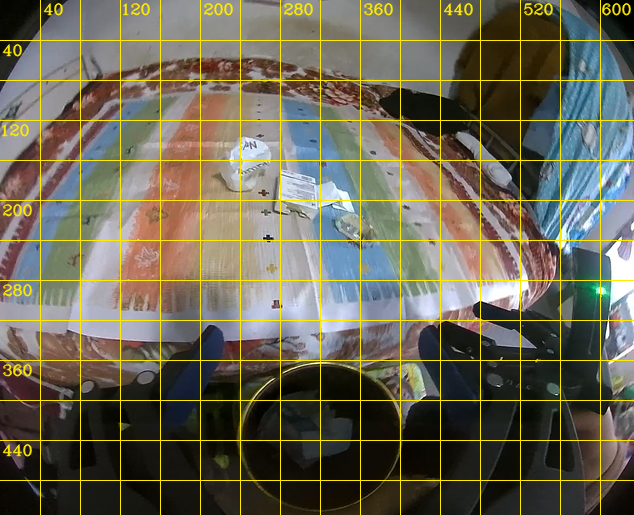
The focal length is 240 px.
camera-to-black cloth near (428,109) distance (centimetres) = 104.4
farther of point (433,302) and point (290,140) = point (290,140)
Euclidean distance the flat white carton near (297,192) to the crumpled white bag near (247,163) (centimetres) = 11.0
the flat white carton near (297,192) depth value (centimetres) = 41.2
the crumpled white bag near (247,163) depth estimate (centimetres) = 40.1
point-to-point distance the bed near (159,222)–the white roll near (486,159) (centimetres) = 128.4
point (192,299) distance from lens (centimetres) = 28.0
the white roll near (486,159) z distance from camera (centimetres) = 90.2
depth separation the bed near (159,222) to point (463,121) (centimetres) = 70.9
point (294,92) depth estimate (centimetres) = 83.4
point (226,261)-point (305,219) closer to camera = point (226,261)
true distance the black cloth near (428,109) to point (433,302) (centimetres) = 117.9
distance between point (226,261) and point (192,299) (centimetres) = 7.4
